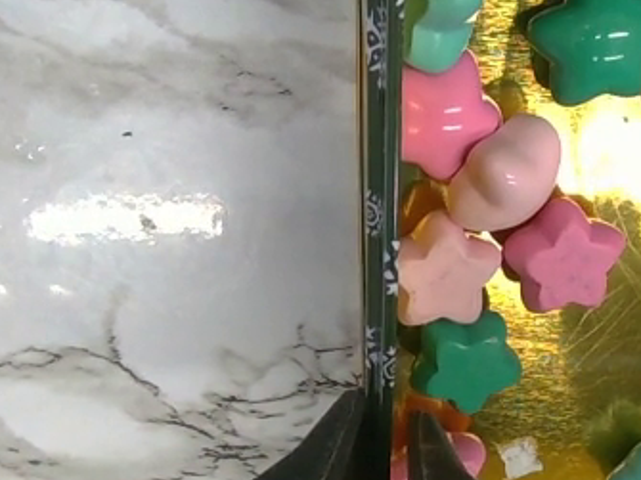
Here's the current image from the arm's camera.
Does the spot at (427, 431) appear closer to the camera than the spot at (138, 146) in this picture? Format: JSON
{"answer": true}
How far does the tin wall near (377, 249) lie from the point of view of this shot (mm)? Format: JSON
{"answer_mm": 109}
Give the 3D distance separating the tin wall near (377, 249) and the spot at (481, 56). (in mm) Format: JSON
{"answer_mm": 54}
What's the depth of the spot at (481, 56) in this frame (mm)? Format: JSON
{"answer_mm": 143}
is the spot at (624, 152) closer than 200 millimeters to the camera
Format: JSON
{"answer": true}
